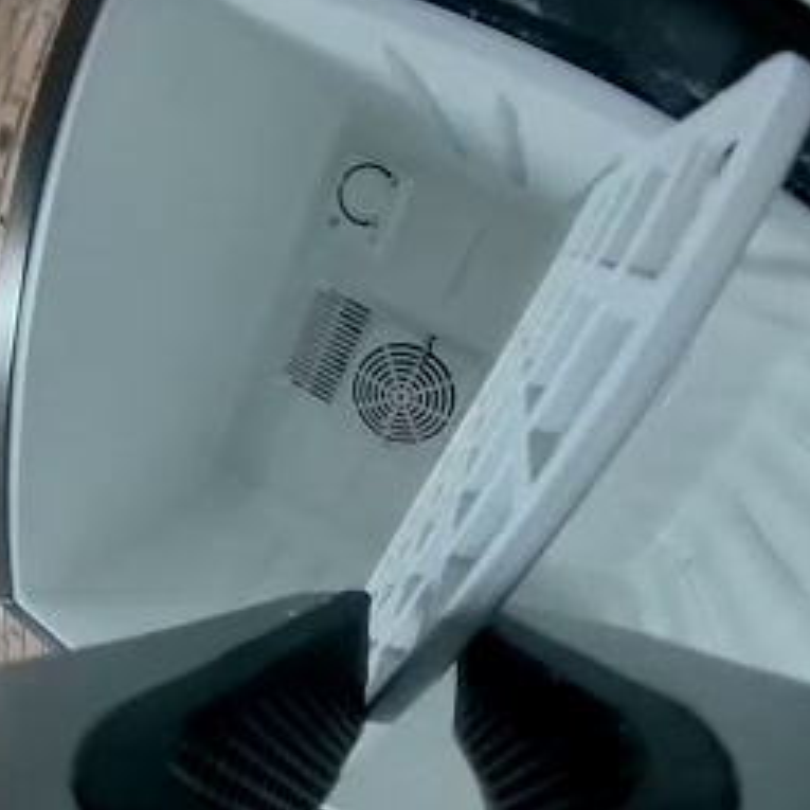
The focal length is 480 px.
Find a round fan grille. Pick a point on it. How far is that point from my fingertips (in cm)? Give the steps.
Where the fingertips would meet: at (383, 593), depth ≈ 10.7 cm
Round fan grille: at (408, 398), depth ≈ 35.9 cm
Ahead = object depth - fingertip depth = 35.9 - 10.7 = 25.2 cm
Right of the fingertips ≈ 0.3 cm
Down from the fingertips ≈ -2.9 cm
Straight-line distance = sqrt(ahead^2 + right^2 + down^2) = sqrt(25.2^2 + 0.3^2 + (-2.9)^2) = 25.4 cm
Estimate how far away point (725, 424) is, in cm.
31.9
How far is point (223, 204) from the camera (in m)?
0.258
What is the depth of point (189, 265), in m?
0.257
